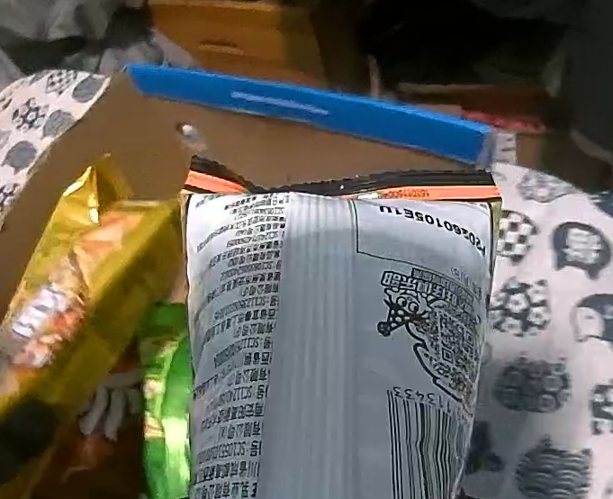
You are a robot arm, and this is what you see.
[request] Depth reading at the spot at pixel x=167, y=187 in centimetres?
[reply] around 38.9 cm
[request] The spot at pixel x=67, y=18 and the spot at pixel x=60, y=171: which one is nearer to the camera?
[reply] the spot at pixel x=60, y=171
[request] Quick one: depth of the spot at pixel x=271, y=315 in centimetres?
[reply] around 9.2 cm
